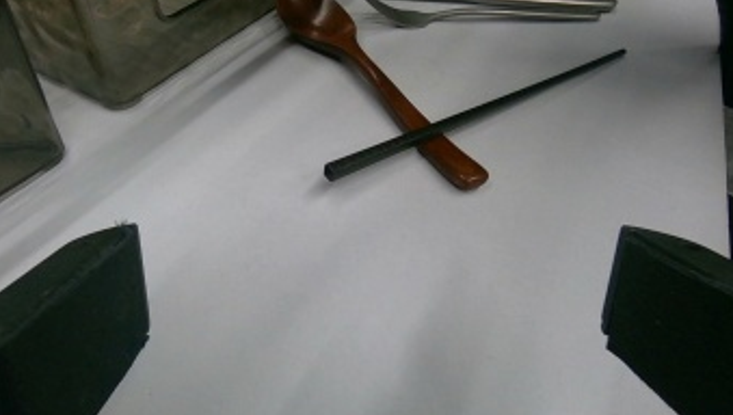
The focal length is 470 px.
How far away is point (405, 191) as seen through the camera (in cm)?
20.4

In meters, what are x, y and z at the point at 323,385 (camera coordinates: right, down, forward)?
(-0.013, 0.055, 0.143)

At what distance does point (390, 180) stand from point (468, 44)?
0.453ft

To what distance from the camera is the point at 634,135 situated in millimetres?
255

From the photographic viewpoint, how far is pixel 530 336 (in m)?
0.17

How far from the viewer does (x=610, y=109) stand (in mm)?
269

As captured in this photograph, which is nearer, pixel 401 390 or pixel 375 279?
pixel 401 390

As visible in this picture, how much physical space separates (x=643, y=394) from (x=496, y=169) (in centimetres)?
10.5

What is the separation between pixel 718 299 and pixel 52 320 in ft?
0.29

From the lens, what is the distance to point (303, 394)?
0.14m

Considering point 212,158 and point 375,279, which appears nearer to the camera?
point 375,279

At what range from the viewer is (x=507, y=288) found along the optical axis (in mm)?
177

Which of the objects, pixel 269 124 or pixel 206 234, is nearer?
pixel 206 234

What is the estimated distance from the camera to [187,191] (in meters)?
0.19

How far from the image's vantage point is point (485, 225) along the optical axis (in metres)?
0.20

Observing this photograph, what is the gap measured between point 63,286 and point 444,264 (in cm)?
14.0

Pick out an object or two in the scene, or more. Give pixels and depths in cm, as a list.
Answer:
- metal fork (416, 18): 30.7 cm

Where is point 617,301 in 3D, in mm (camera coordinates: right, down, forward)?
(42, 16, 82)
